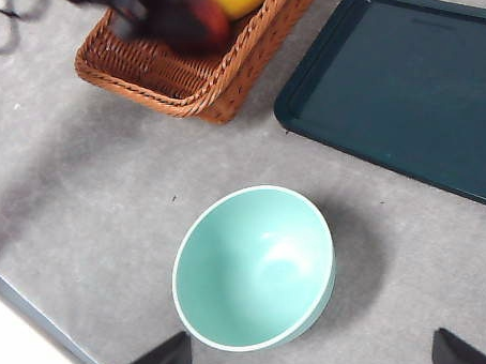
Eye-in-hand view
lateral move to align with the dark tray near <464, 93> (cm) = 12 to the right
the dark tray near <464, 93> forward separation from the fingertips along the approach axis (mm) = 296
